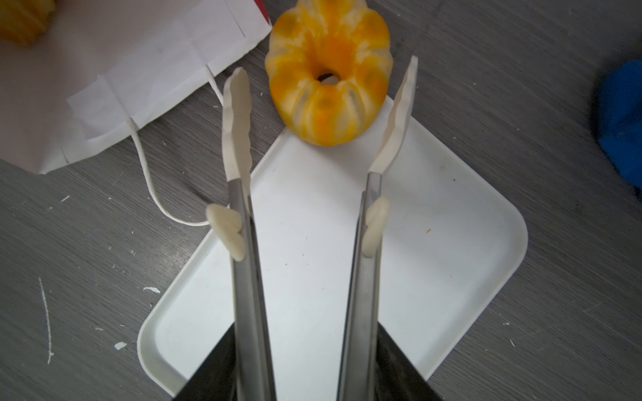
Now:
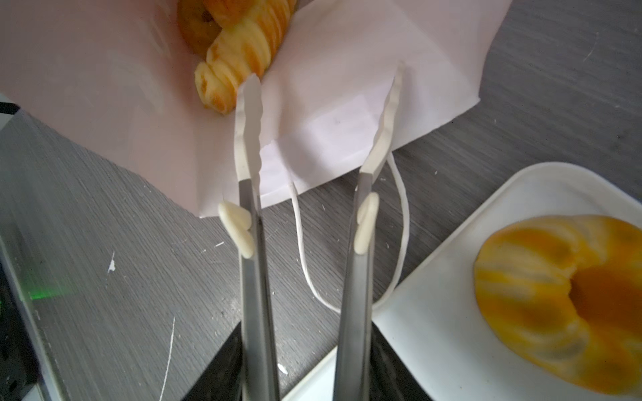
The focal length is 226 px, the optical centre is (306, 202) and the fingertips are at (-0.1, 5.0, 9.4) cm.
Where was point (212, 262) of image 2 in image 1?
[62, 218]
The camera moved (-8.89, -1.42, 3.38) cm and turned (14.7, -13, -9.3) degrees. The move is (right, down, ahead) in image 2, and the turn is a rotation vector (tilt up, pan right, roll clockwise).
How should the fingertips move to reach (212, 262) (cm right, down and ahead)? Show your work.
In image 1: (62, 218)
Lens distortion: small
Without the rotation = (62, 218) rotated by (-14.7, 13, 9.3) degrees = (144, 239)
Parallax in x = 144 - 212 = -68 px
Pixels from centre = 144 - 306 = -162 px
Depth = (focal length * move right - pixels from centre * move ahead) / parallax = (226 * (-8.89) - (-162) * 3.38) / (-68) = (-2009.14 - (-547.56)) / (-68) = -1461.58 / (-68) = 21.5 cm
Right of the camera ~ -9.0 cm
Down from the camera ~ 5.3 cm
Offset = (right, down, depth) - fingertips = (-9.0, 5.3, 21.5) - (-0.1, 5.0, 9.4) = (-8.9, 0.3, 12.1) cm
Between the fingers? no
